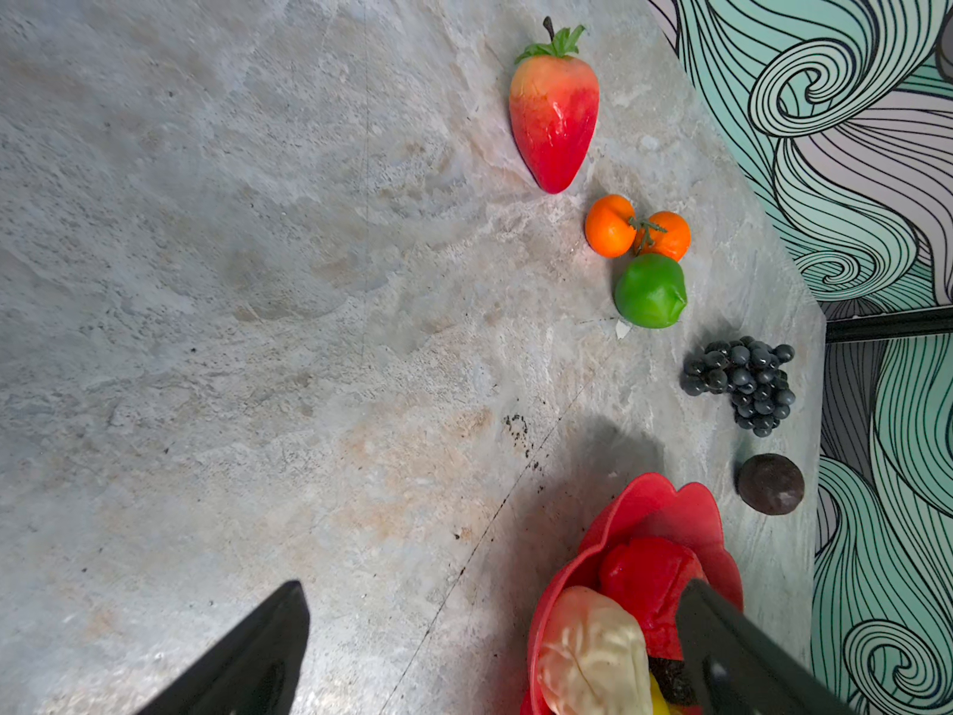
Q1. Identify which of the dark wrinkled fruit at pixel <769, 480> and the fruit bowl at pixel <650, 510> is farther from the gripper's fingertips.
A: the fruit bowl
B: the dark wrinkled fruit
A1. B

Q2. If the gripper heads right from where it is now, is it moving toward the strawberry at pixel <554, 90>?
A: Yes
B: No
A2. A

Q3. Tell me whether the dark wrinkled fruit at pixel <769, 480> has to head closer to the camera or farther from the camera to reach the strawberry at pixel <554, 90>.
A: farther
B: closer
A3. B

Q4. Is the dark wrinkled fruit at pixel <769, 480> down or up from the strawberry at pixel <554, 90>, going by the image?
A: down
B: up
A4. A

